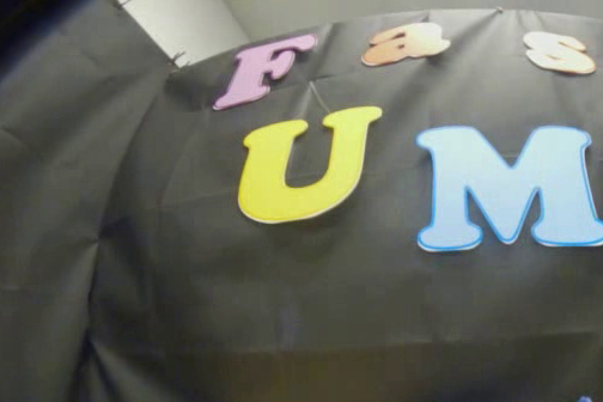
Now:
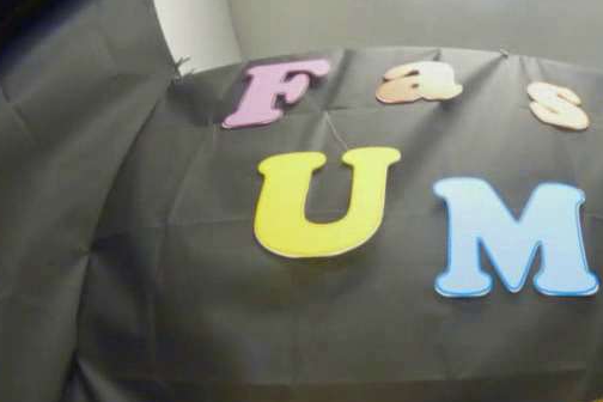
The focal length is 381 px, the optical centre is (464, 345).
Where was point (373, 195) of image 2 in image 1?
[353, 153]
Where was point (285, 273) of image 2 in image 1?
[268, 240]
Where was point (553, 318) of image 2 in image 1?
[556, 273]
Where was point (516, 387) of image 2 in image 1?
[512, 353]
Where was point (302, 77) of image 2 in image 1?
[288, 53]
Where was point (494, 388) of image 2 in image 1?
[487, 354]
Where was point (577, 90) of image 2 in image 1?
[581, 38]
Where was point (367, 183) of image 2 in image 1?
[347, 142]
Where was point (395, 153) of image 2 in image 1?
[376, 111]
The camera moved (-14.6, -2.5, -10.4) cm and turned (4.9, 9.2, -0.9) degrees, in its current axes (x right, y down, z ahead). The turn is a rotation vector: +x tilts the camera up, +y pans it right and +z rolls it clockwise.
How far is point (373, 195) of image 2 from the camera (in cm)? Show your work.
Same point in image 1: (353, 153)
Lens distortion: too large to triangulate
Estimated depth ≈ 87.0 cm
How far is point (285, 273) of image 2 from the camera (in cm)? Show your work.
Same point in image 1: (268, 240)
Lens distortion: too large to triangulate
Estimated depth ≈ 81.5 cm
